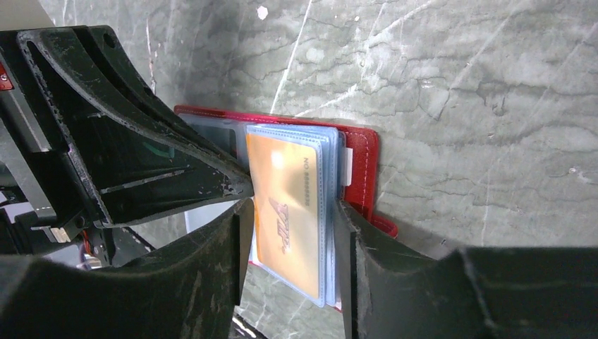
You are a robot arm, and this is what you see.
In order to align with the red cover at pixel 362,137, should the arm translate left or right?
right
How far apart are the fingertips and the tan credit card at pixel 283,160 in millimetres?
about 24 mm
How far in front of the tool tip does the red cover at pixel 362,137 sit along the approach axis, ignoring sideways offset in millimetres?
about 19 mm
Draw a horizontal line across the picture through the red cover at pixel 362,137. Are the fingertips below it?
yes
